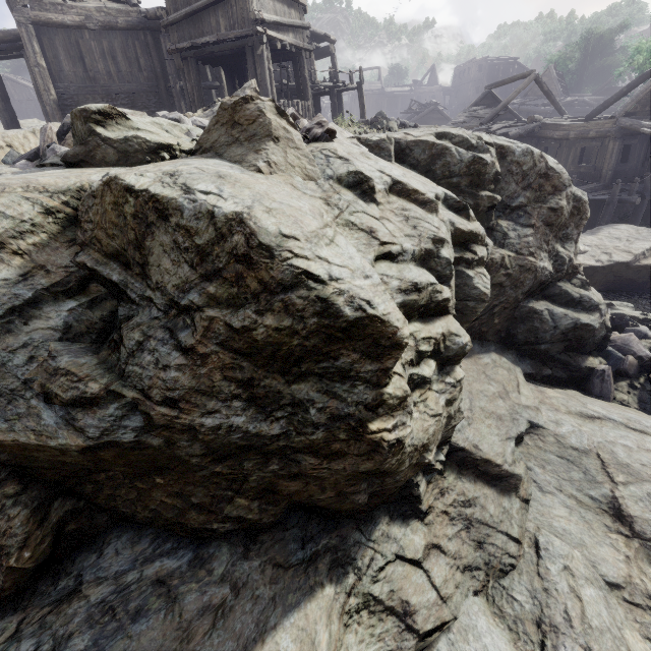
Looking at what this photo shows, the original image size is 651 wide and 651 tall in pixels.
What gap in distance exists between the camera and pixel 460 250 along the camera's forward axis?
17.3 ft

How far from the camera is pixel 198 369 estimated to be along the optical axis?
8.38 ft

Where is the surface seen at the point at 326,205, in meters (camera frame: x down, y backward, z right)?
(-1.29, -3.52, 0.01)

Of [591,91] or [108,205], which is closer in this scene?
[108,205]

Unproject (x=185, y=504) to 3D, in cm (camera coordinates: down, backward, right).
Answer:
(179, -327, -140)

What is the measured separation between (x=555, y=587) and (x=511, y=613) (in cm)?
67

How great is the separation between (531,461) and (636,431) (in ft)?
8.04

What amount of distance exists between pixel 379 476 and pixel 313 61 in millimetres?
25427

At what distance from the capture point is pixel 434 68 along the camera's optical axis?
182 feet

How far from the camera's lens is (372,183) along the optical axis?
394cm

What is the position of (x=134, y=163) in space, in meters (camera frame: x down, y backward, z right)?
(-2.08, -4.16, -2.44)

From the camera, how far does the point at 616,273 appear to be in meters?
12.8

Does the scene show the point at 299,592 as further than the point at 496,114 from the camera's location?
No

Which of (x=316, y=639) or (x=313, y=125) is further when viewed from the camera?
(x=313, y=125)

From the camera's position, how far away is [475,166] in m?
6.34

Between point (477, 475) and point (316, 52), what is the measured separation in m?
27.5

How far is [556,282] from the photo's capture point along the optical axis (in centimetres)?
815

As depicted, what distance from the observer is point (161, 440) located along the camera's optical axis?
2689mm

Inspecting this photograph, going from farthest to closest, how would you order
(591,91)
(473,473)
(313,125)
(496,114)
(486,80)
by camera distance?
1. (486,80)
2. (591,91)
3. (496,114)
4. (473,473)
5. (313,125)

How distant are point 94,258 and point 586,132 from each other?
24.4 m

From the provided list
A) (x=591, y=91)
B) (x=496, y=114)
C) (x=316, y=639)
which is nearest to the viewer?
(x=316, y=639)

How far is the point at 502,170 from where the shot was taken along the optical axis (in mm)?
7148

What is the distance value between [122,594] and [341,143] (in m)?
5.87
